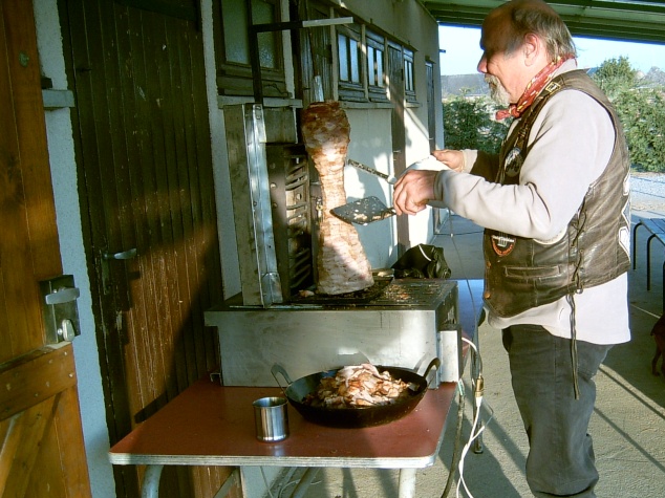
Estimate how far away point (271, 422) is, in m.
2.104
